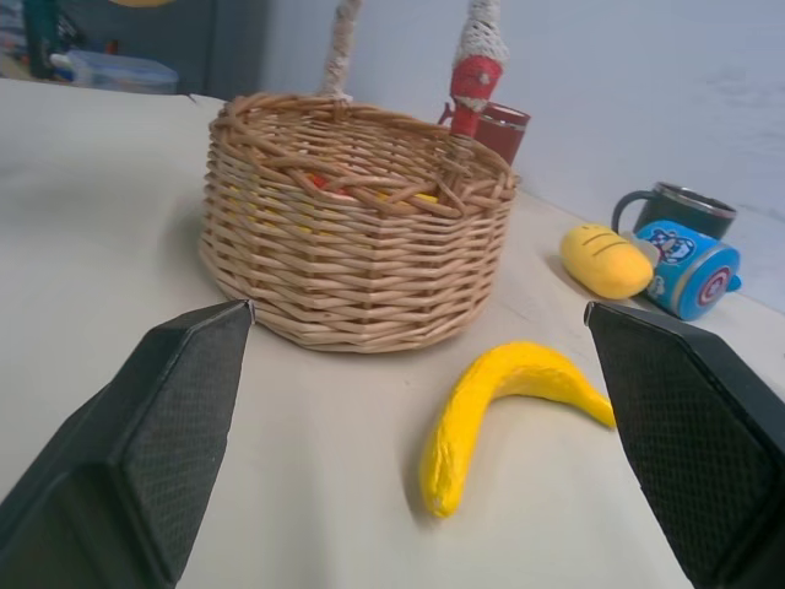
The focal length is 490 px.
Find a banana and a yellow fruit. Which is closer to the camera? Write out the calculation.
Banana: pixel (524, 368), depth ≈ 25.0 cm
Yellow fruit: pixel (601, 258), depth ≈ 42.4 cm
Compare the depths: 25.0 < 42.4
Closer: banana
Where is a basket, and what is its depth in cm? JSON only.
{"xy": [356, 217], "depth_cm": 22.4}
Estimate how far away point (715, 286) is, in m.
0.440
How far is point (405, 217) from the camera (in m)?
0.227
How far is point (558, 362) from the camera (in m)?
0.266
